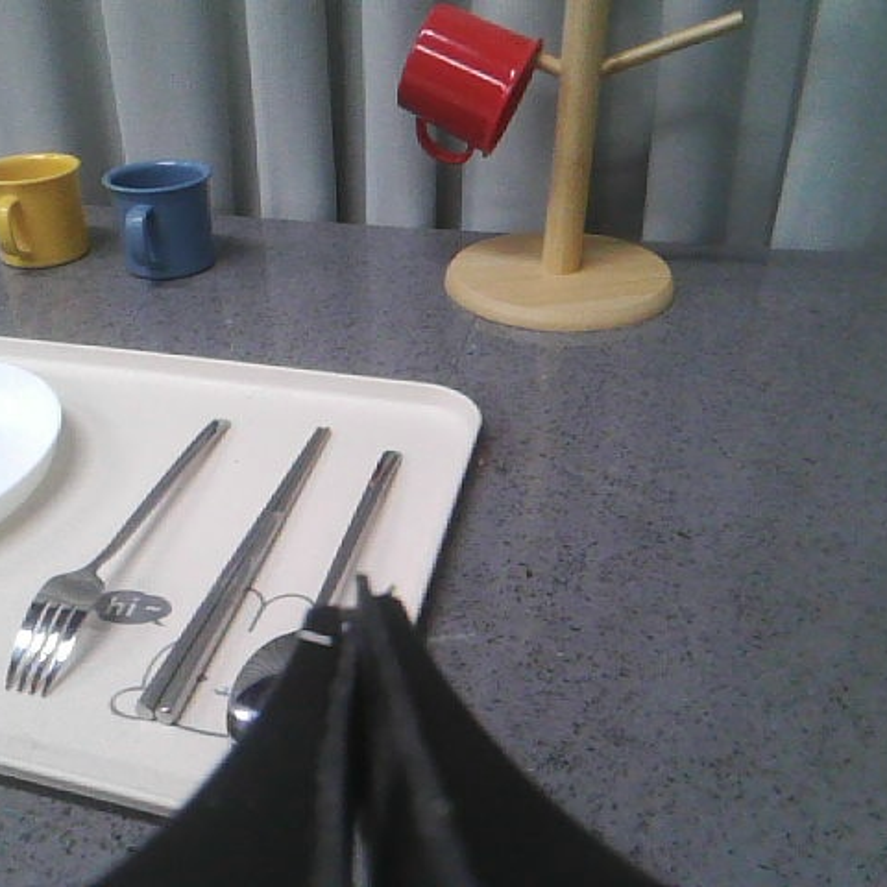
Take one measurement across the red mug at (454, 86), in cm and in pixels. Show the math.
Physical size ≈ 7.0 cm
Edges: (405, 67), (514, 109)
Size in pixels = √((514 - 405)² + (109 - 67)²) = 117 px
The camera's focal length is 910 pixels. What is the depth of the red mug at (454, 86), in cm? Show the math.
Distance from the camera = focal length · physical size / size in pixels = 910 · 7.0 / 117 = 54.4 cm
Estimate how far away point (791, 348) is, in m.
0.524
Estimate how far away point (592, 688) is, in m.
0.315
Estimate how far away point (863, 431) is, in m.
0.446
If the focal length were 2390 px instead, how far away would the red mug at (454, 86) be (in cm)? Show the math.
Distance from the camera = focal length · physical size / size in pixels = 2390 · 7.0 / 117 = 143.0 cm
